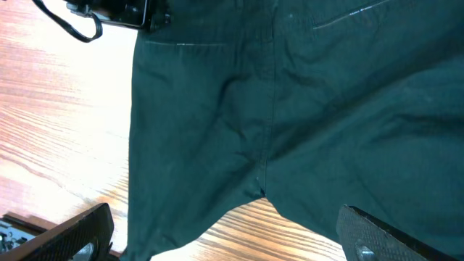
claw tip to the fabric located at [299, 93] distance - 0.249 meters.
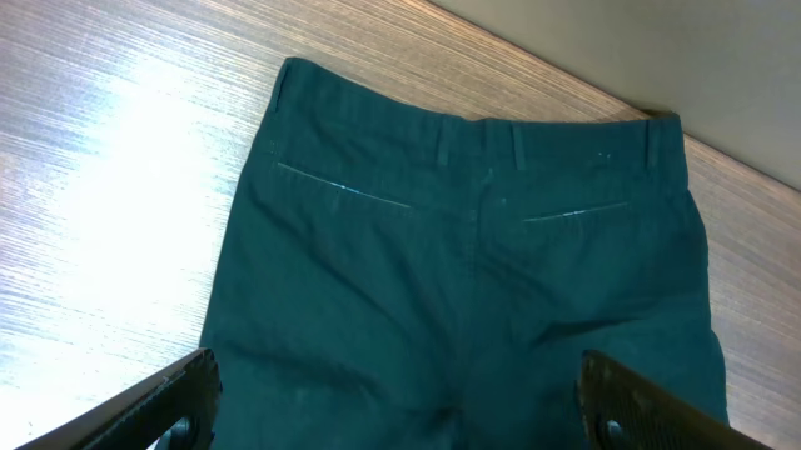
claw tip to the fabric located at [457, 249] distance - 0.310 meters.
